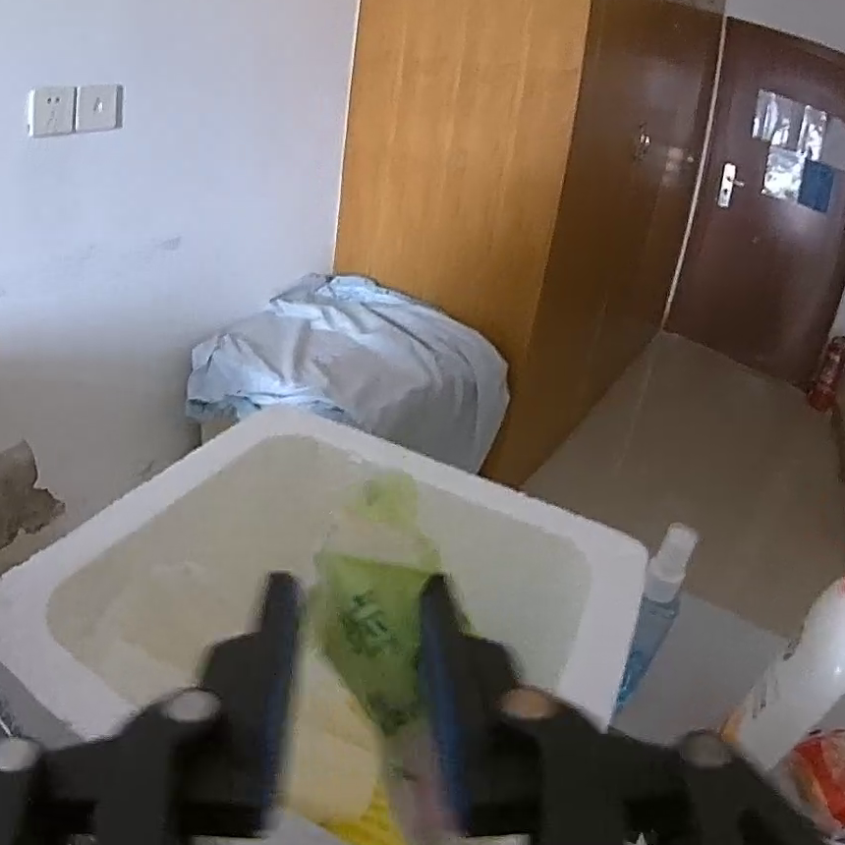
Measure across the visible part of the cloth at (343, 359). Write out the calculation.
Physical size: about 66.7 cm
Endpoints: (214, 336), (507, 390)
Size in pixels = sqrt((507 - 214)^2 + (390 - 336)^2) = 298 px
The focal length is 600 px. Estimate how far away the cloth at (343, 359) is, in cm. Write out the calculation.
Depth = focal length * physical size / size in pixels = 600 * 66.7 / 298 = 134.3 cm
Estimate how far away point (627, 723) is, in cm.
31.2
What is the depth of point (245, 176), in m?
1.22
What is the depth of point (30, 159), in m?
0.83
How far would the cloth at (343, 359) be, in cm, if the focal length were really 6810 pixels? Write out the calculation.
Depth = focal length * physical size / size in pixels = 6810 * 66.7 / 298 = 1524.3 cm
